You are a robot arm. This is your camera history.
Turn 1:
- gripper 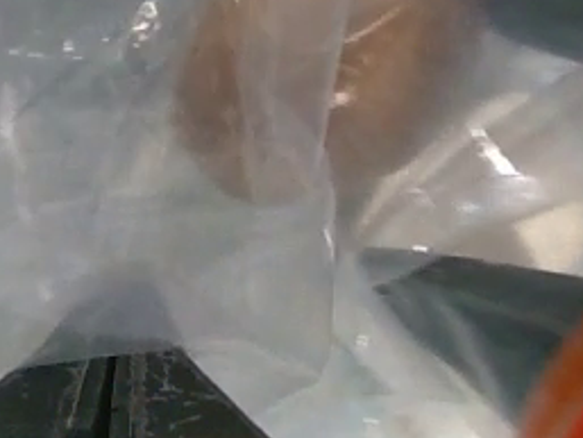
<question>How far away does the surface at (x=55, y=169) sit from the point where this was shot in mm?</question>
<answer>~177 mm</answer>
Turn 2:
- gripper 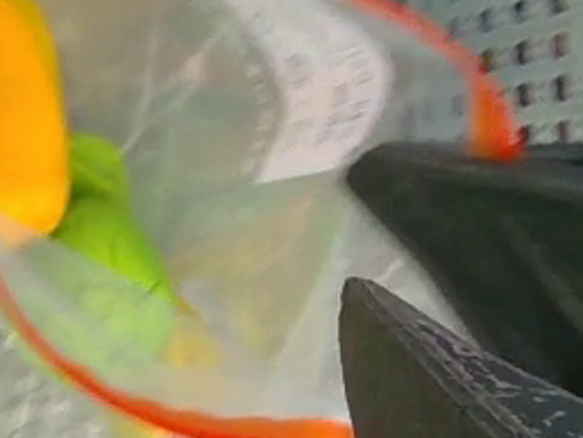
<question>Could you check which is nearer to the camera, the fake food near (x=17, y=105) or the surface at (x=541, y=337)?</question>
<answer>The surface at (x=541, y=337)</answer>
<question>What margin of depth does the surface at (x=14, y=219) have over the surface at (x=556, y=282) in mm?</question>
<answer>~113 mm</answer>
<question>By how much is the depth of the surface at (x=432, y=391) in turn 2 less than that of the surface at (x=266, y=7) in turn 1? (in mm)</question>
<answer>73 mm</answer>
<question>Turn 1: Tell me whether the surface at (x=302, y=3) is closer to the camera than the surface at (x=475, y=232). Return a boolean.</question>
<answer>True</answer>
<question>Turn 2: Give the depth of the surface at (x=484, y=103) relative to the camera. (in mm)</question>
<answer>~198 mm</answer>
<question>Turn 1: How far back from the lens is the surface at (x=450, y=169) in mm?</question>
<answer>~209 mm</answer>
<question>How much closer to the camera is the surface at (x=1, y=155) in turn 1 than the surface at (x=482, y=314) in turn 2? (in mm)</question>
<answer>29 mm</answer>
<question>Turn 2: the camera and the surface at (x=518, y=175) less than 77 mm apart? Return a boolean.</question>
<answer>False</answer>
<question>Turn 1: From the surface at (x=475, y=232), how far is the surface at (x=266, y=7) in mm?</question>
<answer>~76 mm</answer>
